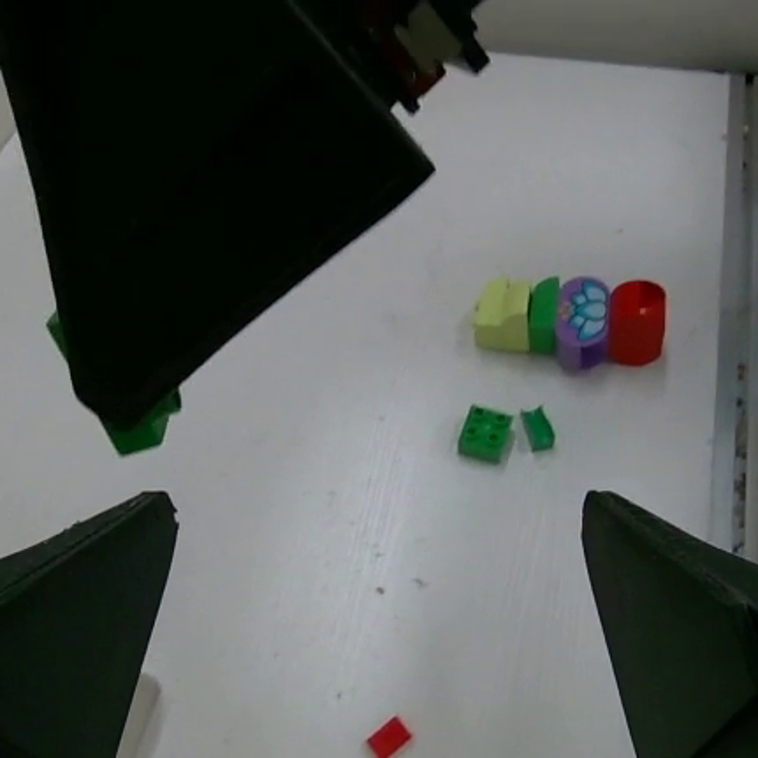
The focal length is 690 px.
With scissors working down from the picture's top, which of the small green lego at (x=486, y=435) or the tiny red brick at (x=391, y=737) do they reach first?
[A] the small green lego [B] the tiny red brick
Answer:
[A] the small green lego
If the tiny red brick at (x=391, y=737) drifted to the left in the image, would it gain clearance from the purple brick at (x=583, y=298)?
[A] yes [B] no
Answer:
[A] yes
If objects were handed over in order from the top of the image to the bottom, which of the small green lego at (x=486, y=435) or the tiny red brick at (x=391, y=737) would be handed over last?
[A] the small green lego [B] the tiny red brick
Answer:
[B] the tiny red brick
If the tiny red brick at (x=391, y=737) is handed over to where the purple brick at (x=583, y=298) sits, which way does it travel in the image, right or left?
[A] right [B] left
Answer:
[A] right
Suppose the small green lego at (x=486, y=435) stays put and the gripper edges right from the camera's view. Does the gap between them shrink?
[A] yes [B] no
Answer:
[A] yes
